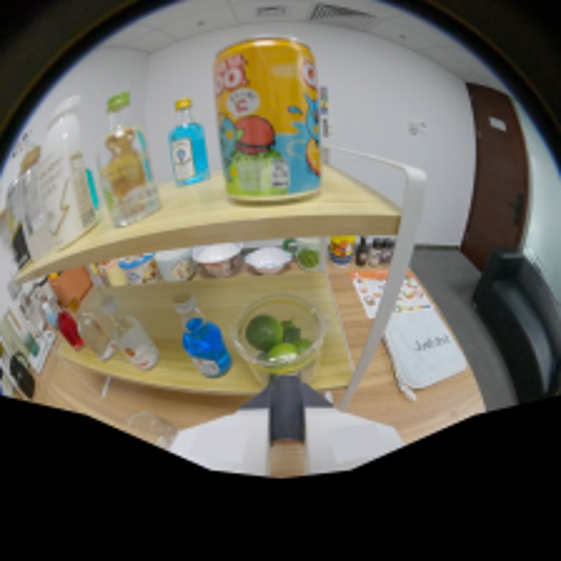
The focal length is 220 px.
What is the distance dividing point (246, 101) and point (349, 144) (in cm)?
192.1

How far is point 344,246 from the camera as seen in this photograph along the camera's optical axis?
1.912ft

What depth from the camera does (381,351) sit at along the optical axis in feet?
1.288

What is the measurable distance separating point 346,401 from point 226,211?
0.226m

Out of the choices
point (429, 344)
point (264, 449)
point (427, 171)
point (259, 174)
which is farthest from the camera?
point (427, 171)

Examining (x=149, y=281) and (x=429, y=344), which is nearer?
(x=429, y=344)

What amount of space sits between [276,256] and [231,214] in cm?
54.0

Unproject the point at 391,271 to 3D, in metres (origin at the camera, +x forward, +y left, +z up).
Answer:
(0.106, -0.059, 0.005)

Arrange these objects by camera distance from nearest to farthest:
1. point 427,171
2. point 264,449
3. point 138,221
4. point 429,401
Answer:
1. point 264,449
2. point 138,221
3. point 429,401
4. point 427,171

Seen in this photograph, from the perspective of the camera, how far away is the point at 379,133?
1.442 m

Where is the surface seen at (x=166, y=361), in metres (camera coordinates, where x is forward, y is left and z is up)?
(0.222, 0.135, -0.095)

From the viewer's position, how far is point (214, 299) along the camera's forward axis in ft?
1.019

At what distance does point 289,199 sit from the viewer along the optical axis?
10.5 centimetres

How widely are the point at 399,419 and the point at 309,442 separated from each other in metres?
0.332

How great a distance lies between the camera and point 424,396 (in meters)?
0.294

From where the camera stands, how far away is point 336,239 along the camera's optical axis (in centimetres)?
57.9

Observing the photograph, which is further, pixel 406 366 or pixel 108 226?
pixel 406 366

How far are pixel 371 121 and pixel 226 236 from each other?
6.704 feet

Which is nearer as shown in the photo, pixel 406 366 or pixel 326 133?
pixel 406 366

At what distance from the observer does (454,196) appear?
5.628 feet

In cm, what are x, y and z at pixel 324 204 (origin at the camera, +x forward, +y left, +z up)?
(10.2, -2.1, 3.8)

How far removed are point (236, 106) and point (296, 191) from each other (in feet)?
0.170

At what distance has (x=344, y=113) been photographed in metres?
1.356
